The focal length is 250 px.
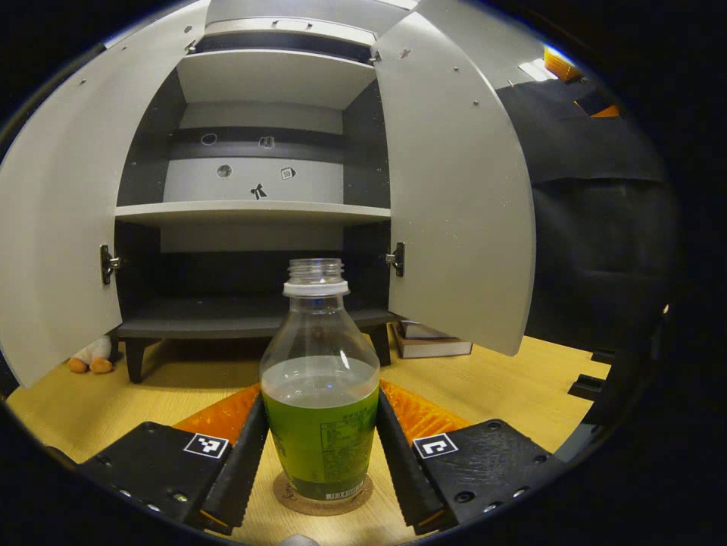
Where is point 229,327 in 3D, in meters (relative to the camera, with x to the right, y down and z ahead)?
(-0.202, 0.095, 0.326)

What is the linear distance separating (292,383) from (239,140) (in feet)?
2.089

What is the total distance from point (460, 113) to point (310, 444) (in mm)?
396

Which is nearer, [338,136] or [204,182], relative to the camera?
[204,182]

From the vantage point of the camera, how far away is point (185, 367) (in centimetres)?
34.5

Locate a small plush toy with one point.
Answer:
[93,357]

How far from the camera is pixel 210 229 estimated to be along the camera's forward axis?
0.476 metres

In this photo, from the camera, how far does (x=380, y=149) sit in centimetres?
42.2

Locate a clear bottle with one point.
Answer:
[319, 394]

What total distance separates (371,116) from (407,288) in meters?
0.424

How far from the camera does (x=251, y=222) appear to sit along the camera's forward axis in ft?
1.498

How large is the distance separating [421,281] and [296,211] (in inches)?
8.53

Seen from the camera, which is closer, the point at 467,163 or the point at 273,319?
the point at 467,163

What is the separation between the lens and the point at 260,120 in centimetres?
48.6

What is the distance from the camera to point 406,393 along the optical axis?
122mm

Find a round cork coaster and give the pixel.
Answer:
(362, 497)

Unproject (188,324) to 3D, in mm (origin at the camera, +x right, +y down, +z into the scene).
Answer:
(-270, 93, 305)

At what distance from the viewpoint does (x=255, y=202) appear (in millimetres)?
300

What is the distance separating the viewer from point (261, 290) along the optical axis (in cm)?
56.2

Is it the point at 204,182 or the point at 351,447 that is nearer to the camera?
the point at 351,447
